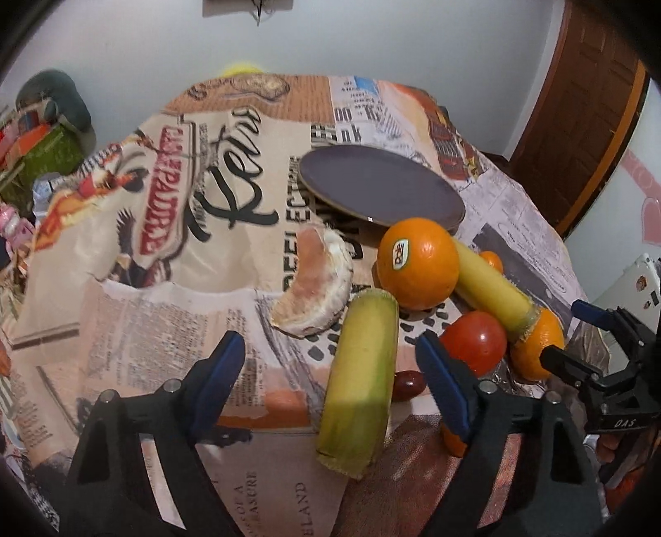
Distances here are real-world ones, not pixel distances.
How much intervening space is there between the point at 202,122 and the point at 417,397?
453mm

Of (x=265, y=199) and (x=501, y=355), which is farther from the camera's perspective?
(x=265, y=199)

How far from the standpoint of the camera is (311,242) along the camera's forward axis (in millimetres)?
207

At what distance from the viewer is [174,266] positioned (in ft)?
0.604

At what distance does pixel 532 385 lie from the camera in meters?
0.149

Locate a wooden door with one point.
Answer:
[586, 111]

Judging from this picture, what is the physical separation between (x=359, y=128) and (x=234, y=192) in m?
0.255

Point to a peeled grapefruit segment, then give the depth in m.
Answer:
(313,281), 0.179 m

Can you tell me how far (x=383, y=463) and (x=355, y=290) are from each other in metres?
0.126

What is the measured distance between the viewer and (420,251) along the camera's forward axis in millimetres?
154

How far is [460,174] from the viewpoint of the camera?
33.7 centimetres

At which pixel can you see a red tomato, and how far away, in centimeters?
[474,340], 13.5 centimeters

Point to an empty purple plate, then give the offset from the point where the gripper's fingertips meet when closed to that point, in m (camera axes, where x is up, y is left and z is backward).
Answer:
(378, 188), offset (0.122, -0.054, -0.144)

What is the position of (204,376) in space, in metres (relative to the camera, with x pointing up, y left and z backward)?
(-0.038, 0.043, -0.073)

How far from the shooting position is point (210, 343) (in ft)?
0.495

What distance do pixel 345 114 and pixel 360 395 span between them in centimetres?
45.5

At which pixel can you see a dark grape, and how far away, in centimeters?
[408, 384], 13.9 centimeters

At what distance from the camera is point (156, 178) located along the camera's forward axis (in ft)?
0.741

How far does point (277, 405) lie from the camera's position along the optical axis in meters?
0.131

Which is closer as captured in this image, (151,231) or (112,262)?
(112,262)

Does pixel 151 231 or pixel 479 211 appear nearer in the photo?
pixel 151 231

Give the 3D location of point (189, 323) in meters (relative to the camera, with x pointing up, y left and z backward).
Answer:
(-0.040, 0.099, -0.156)
